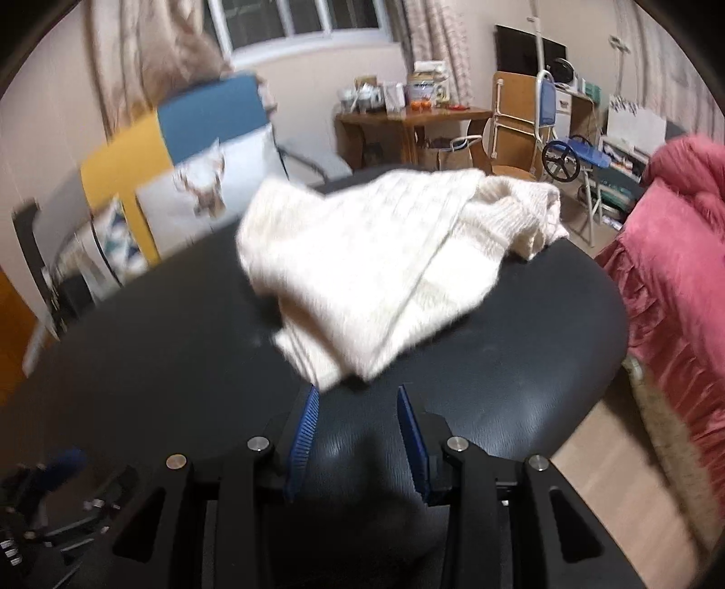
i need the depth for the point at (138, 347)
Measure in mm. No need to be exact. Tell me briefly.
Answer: Maybe 310 mm.
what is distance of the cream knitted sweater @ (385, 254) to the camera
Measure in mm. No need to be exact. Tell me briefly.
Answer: 220 mm or so.
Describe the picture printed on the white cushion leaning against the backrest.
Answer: It shows the head of a brown deer with antlers.
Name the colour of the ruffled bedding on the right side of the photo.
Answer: Pink
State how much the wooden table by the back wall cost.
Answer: Can't tell from the photo
